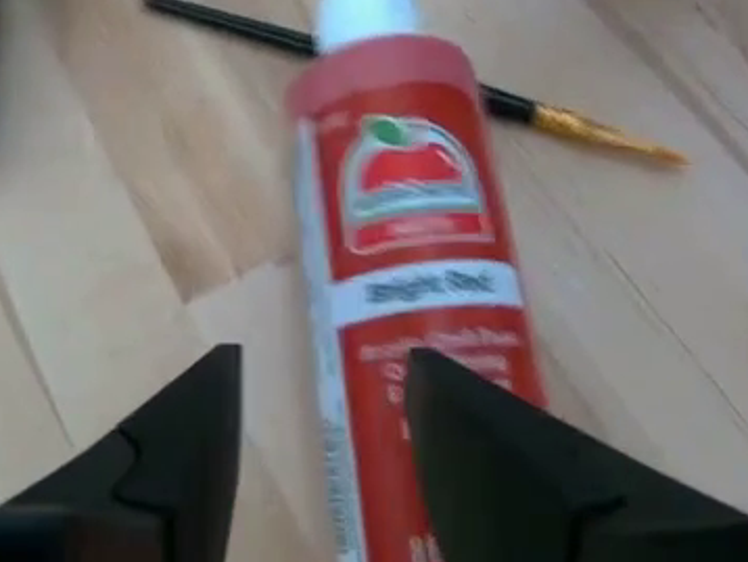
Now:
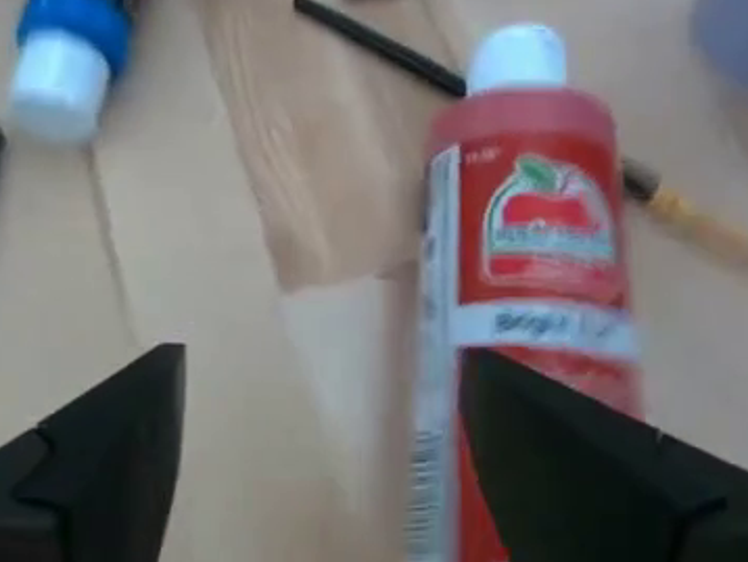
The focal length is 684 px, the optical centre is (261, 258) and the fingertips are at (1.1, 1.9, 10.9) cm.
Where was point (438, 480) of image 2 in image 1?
[347, 470]
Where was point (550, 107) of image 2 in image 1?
[390, 59]
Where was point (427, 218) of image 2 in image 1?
[297, 198]
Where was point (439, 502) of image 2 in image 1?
[351, 492]
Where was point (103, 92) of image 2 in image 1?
out of view
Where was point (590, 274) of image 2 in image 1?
[459, 226]
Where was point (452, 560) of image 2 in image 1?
[366, 551]
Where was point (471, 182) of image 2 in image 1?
[326, 154]
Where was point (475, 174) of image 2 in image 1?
[328, 145]
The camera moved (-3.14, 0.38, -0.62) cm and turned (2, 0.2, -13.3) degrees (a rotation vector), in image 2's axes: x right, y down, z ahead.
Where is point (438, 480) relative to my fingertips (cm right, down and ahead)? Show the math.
In image 1: (347, 470)
Lens distortion: small
With the camera's turn undone = (347, 470) rotated by (-2, -0.2, 13.3) degrees = (291, 510)
Shift in x = 291 - 438 = -147 px
Pixels from centre = 291 - 261 = 30 px
Depth = (focal length · move right - pixels from centre · move ahead) / shift = (684 · (-3.14) - 30 · (-0.62)) / (-147) = (-2147.76 - (-18.6)) / (-147) = -2129.16 / (-147) = 14.5 cm
Right of the camera = (x - centre x) · depth / focal length = (438 - 261) · 14.5 / 684 = 3.8 cm
Down from the camera = (y - centre y) · depth / focal length = (480 - 258) · 14.5 / 684 = 4.7 cm
From the fingertips = (right, down, depth) - fingertips = (3.8, 4.7, 14.5) - (1.1, 1.9, 10.9) = (2.7, 2.8, 3.6) cm
Between the fingers? no
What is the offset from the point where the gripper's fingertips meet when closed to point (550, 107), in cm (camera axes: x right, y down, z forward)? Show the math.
In image 1: (390, 59)
Lens distortion: small
With the camera's turn undone = (390, 59) rotated by (-2, -0.2, 13.3) degrees = (426, 119)
Shift in x = 426 - 550 = -124 px
Pixels from centre = 426 - 261 = 165 px
Depth = (focal length · move right - pixels from centre · move ahead) / shift = (684 · (-3.14) - 165 · (-0.62)) / (-124) = (-2147.76 - (-102.3)) / (-124) = -2045.46 / (-124) = 16.5 cm
Right of the camera = (x - centre x) · depth / focal length = (550 - 261) · 16.5 / 684 = 7.0 cm
Down from the camera = (y - centre y) · depth / focal length = (107 - 258) · 16.5 / 684 = -3.6 cm
From the fingertips = (right, down, depth) - fingertips = (7.0, -3.6, 16.5) - (1.1, 1.9, 10.9) = (5.9, -5.5, 5.6) cm
Between the fingers? no
